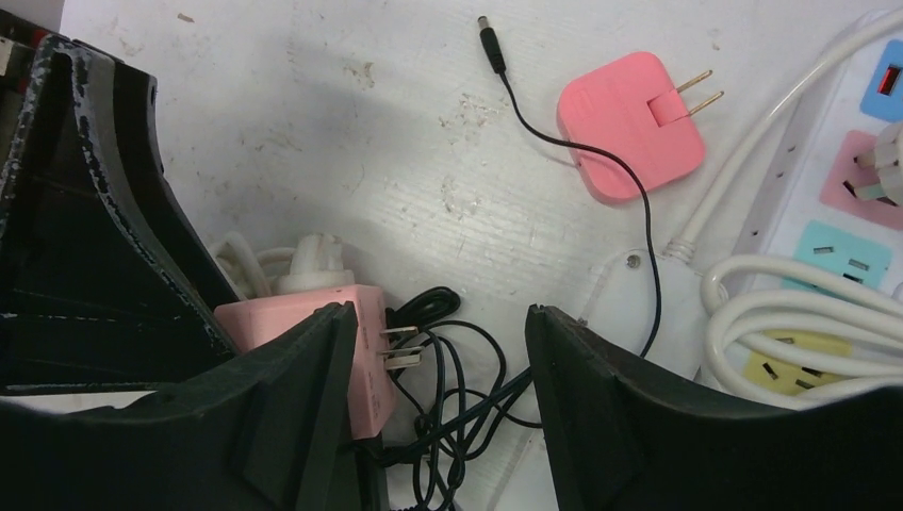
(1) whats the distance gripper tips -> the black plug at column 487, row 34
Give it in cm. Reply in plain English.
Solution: From the end effector fingertips to the black plug at column 487, row 34 it is 16.6 cm.
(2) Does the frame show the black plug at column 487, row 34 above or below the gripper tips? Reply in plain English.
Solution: The black plug at column 487, row 34 appears above the gripper tips in the frame.
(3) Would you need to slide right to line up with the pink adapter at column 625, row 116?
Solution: yes
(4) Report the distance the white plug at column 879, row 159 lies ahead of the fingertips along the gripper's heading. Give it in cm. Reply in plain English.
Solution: Along the gripper's pointing direction, the white plug at column 879, row 159 lies ahead of the fingertips by 6.2 cm.
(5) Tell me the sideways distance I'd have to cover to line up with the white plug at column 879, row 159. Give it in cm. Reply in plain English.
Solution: The horizontal offset in the image from the tool tip to the white plug at column 879, row 159 is 17.2 cm right.
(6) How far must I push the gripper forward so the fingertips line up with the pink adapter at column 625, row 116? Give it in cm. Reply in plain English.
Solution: Along the tool axis, the pink adapter at column 625, row 116 sits beyond the tool tip by 11.1 cm.
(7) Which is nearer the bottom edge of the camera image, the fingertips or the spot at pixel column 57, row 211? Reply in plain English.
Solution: The fingertips are nearer the bottom of the camera image than the spot at pixel column 57, row 211.
